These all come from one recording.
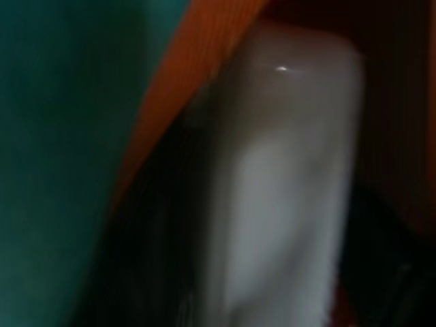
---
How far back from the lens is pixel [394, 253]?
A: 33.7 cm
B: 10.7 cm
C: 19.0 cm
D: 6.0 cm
D
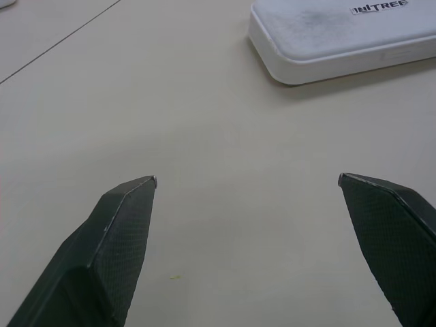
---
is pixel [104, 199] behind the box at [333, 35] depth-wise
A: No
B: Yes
A
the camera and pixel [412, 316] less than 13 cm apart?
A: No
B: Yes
B
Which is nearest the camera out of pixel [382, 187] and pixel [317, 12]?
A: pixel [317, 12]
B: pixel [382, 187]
B
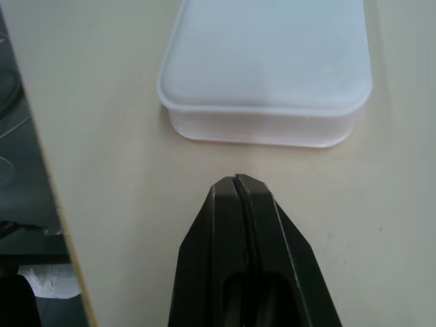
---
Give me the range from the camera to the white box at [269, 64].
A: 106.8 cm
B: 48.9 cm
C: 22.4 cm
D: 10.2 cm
D
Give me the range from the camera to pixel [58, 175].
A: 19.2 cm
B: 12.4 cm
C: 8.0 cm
B
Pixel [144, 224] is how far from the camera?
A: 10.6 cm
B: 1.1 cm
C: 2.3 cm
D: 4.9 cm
A
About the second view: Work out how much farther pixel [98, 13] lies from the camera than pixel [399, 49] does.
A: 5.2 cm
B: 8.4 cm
B
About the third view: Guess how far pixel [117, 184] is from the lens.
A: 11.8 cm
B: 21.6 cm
A
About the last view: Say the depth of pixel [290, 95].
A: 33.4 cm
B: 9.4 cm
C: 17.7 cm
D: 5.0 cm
B
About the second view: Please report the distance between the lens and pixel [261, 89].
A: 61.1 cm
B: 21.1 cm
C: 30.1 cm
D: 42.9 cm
B
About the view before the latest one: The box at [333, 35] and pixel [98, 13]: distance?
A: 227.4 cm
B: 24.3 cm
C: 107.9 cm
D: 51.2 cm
B
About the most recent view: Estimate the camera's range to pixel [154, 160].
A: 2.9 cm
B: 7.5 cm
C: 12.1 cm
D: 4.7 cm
C
